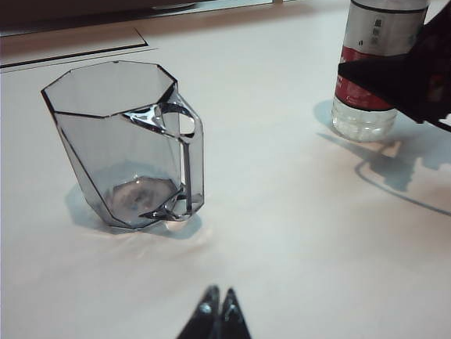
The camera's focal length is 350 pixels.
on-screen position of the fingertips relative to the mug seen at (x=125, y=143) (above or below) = below
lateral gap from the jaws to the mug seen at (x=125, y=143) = left 0.074 m
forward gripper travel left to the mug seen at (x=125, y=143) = 0.134 m
